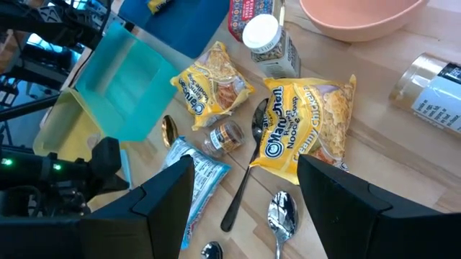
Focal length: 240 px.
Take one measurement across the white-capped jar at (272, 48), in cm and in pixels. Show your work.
Physical size ≈ 5.5 cm
Edges: (253, 59), (291, 39)
Size in the image = √((291 - 253)² + (59 - 39)²) = 43 px
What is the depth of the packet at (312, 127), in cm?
28.3
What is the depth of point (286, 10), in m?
0.389
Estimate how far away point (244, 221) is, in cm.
33.5
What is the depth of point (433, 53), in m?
0.269
